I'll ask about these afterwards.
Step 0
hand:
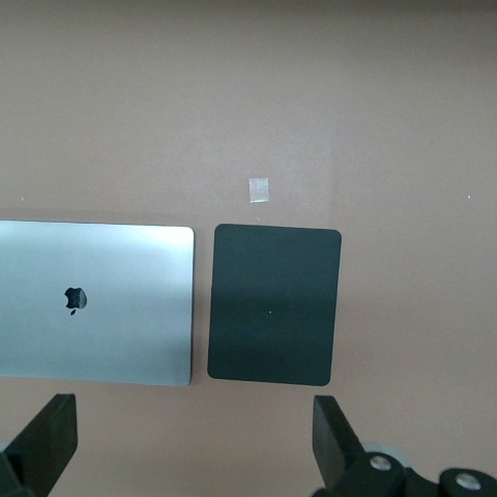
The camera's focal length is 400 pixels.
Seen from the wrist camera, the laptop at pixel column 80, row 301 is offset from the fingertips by 0.176 m to the left.
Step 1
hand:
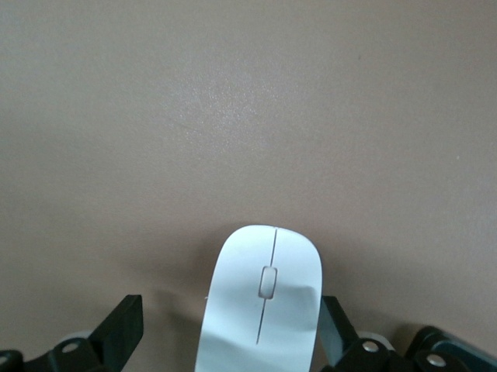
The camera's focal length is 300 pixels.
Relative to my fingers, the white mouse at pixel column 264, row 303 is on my right.
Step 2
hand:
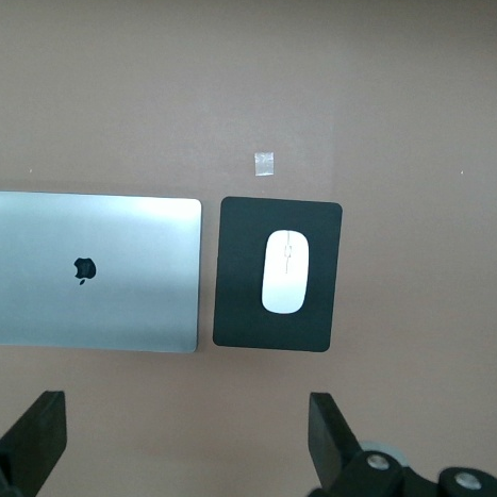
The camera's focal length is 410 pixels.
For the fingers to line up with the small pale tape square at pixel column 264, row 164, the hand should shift 0.077 m to the right.
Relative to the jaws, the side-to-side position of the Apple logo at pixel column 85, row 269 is 0.164 m to the left.
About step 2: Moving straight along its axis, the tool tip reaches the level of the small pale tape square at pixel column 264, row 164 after 0.400 m.
